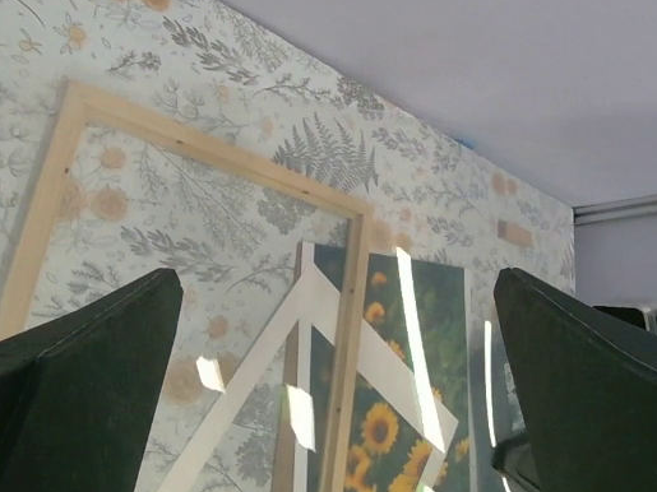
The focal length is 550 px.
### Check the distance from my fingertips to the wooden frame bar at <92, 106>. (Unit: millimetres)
379 millimetres.

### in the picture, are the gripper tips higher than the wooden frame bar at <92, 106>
No.

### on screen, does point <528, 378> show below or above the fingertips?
Below.

